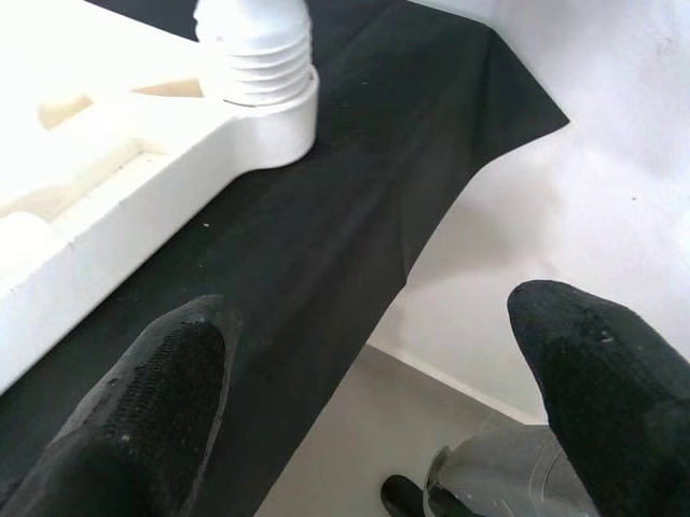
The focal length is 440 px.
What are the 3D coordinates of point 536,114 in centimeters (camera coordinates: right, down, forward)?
(18.6, -14.3, 42.8)

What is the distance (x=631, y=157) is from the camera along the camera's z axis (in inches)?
16.42

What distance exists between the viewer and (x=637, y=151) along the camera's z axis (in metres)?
0.41

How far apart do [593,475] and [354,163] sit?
0.23m

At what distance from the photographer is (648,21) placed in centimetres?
33.5

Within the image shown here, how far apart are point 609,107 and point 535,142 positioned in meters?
0.08

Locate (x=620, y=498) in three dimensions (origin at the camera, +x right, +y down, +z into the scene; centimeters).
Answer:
(4.2, 3.7, 6.7)

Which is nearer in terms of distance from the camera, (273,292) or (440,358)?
(273,292)

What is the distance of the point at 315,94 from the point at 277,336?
0.466ft

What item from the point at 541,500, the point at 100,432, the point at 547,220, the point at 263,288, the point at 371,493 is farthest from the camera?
the point at 371,493

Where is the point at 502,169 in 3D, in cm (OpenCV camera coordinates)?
(17.7, -10.3, 49.9)

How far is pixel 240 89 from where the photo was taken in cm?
23.3

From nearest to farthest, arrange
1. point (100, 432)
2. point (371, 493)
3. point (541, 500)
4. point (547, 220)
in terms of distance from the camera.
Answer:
point (100, 432), point (541, 500), point (547, 220), point (371, 493)

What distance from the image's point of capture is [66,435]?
0.06 meters

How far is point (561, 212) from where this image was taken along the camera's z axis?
0.50 meters

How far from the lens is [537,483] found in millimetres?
326

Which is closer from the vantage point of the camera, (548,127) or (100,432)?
(100,432)

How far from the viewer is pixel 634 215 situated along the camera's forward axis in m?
0.46

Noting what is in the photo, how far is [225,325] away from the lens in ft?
0.30

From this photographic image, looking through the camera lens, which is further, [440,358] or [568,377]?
[440,358]

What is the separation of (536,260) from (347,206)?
406 mm

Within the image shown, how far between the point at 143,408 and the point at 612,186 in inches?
19.70

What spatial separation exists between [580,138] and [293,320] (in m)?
0.36
